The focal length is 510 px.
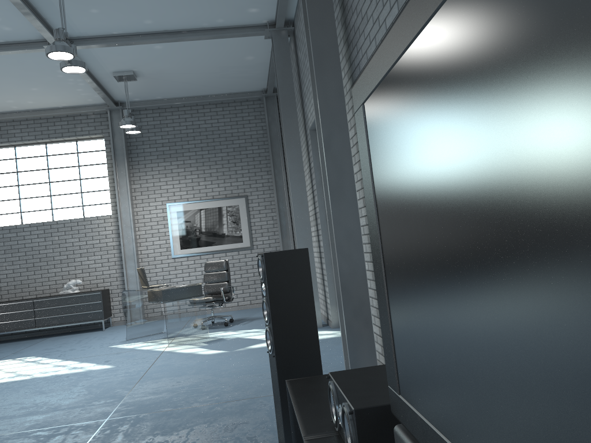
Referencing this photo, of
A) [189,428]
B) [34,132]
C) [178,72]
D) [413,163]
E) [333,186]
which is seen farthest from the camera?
[34,132]

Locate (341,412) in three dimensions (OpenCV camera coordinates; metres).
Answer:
(0.13, 0.52, 1.40)

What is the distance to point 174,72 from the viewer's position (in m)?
8.11

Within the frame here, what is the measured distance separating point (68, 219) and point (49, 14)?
14.8ft

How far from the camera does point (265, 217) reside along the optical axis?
31.5 ft

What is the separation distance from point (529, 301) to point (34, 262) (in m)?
9.97

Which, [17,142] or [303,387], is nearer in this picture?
[303,387]

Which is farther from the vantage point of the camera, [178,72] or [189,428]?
[178,72]

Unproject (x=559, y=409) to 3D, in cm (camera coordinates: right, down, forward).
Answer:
(25, 18, 49)

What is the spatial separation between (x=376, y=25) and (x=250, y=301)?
23.0 ft

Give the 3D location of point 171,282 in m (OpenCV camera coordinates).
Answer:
(-2.28, 1.12, 9.37)

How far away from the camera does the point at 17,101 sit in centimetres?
856

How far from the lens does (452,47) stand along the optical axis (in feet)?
2.09

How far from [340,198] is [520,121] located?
3239 mm

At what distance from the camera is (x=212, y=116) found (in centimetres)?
963

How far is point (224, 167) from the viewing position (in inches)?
378

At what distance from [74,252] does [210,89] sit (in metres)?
3.83

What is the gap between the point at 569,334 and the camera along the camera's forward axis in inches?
18.3

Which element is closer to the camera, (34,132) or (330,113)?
(330,113)

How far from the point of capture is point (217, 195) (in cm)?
955

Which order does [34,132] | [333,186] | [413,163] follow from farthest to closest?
1. [34,132]
2. [333,186]
3. [413,163]

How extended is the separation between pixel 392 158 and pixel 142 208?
8.98 m

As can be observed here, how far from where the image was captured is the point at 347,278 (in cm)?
371
